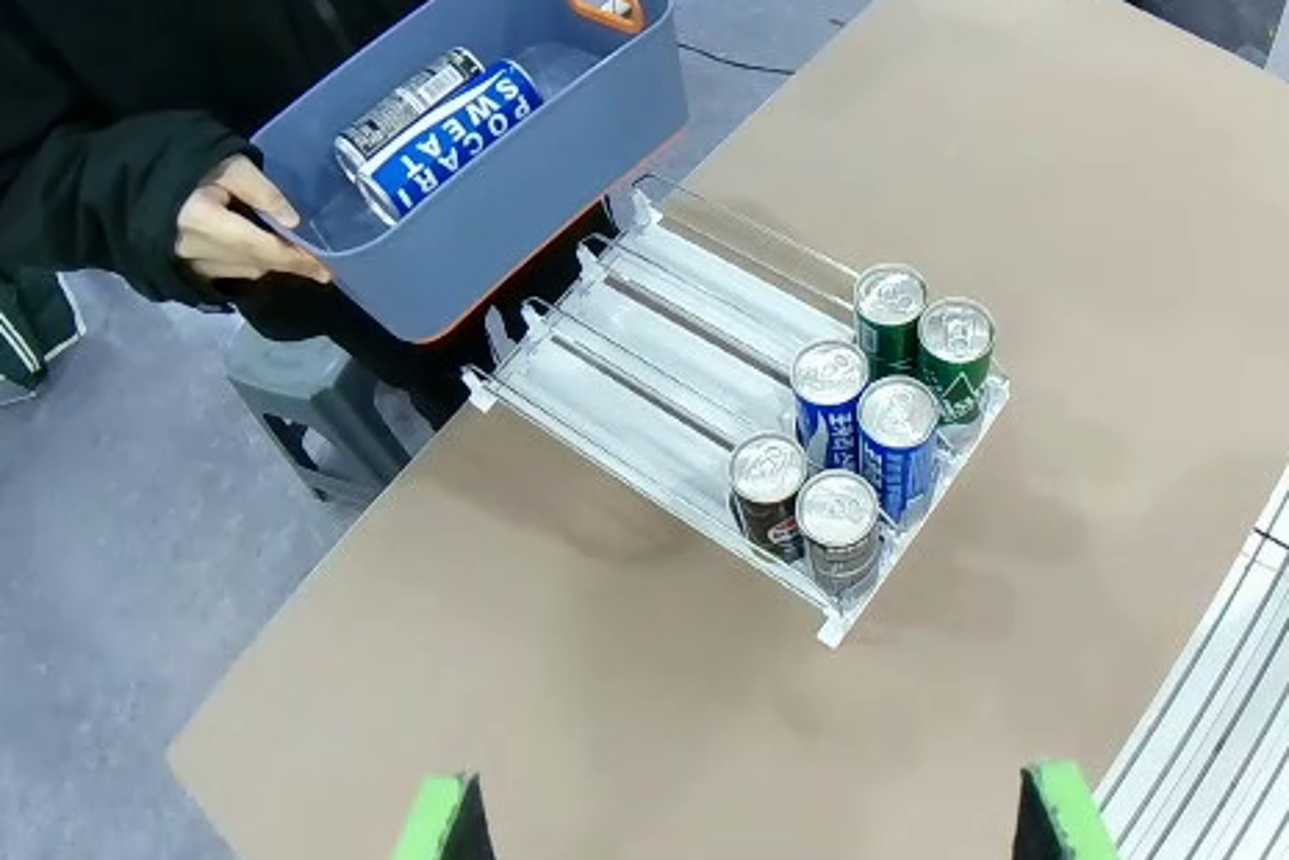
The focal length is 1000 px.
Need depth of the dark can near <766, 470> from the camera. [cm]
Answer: I'd estimate 64 centimetres.
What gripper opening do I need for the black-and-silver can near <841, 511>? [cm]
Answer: 4 centimetres or so.
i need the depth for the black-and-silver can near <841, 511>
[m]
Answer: The camera is 0.62 metres from the black-and-silver can near <841, 511>.
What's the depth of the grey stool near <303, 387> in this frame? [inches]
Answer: Looks like 57 inches.
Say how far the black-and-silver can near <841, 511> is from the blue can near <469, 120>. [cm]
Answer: Approximately 36 centimetres.
